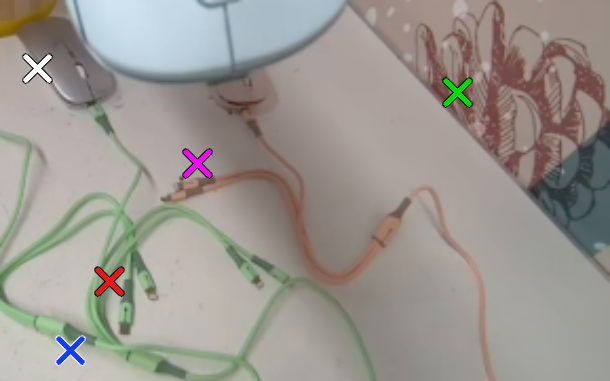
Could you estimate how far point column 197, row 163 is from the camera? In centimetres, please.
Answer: about 45.7 centimetres
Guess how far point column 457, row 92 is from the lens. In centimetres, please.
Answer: about 69.4 centimetres
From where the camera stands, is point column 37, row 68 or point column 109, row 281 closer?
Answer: point column 109, row 281
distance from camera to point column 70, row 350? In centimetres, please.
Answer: about 31.8 centimetres
